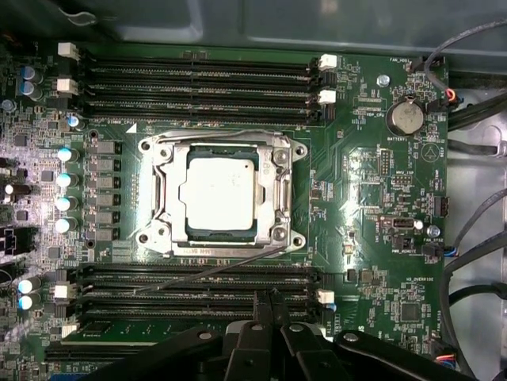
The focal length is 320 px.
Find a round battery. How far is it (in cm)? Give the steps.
Pixel: (406, 117)
Edges: (388, 127), (424, 107)
Size in the image = √((424 - 388)² + (127 - 107)²) = 41 px
Physical size ≈ 2.5 cm
Depth = focal length · physical size / size in the image = 320 · 2.5 / 41 = 19.5 cm
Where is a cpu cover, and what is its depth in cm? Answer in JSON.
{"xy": [162, 190], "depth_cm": 18.6}
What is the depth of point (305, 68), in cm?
19.1
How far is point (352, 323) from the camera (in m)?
0.197
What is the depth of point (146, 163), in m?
0.190
